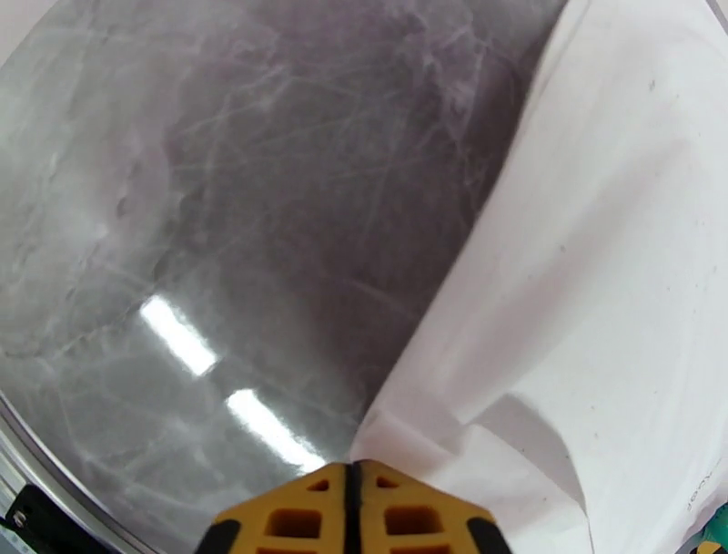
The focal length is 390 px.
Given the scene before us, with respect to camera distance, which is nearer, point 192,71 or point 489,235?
point 192,71

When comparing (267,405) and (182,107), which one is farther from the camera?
(267,405)

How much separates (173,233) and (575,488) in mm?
248

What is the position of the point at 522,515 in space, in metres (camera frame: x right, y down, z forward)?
(0.096, 0.129, 0.169)

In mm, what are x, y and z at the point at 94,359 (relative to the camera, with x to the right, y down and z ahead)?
(-103, 29, 123)

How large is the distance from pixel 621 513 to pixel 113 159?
387 mm

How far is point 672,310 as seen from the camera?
0.160 metres

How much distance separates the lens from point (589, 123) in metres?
0.133

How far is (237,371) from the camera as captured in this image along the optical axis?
13.2cm

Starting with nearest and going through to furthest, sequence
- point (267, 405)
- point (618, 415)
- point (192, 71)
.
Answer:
point (192, 71)
point (267, 405)
point (618, 415)

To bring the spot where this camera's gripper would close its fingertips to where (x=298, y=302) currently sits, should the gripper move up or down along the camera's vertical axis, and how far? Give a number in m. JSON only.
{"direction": "up", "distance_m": 0.043}

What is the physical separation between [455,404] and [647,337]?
0.404ft

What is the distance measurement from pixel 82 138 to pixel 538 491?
0.271 metres

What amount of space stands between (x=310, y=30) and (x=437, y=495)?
0.146 m

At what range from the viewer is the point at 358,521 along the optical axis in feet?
0.205

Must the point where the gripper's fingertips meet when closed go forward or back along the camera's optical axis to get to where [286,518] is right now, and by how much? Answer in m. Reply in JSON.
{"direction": "back", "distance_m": 0.022}

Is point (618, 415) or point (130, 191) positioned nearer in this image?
point (130, 191)

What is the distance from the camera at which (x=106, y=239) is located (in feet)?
0.382

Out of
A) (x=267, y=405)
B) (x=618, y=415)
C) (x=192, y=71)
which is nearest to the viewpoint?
(x=192, y=71)

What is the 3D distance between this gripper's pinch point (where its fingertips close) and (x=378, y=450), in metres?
0.058

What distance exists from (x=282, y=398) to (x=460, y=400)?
0.071 meters

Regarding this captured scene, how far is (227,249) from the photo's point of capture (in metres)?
0.125

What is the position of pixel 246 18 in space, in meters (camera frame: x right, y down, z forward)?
(-0.039, -0.098, 0.109)

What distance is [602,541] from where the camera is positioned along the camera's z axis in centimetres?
20.3

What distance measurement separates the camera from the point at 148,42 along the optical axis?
10.5 centimetres

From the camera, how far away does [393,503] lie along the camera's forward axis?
0.223 feet

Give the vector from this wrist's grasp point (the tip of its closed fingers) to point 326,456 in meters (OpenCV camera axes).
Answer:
(-0.013, 0.021, 0.054)
